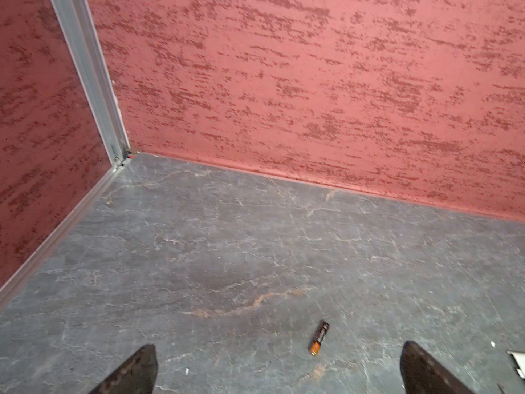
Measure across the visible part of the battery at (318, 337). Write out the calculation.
Real size ≈ 4.2 cm
Opposite edges: (311, 353), (325, 322)
Size in pixels = sqrt((325 - 311)^2 + (353 - 322)^2) = 34 px
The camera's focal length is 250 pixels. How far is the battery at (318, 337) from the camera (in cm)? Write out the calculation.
Distance from the camera = focal length * real size / size in pixels = 250 * 4.2 / 34 = 30.9 cm
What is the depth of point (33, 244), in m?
0.399
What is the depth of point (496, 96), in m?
0.422
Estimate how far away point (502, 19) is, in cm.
35.4
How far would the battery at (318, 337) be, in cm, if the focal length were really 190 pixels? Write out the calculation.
Distance from the camera = focal length * real size / size in pixels = 190 * 4.2 / 34 = 23.5 cm
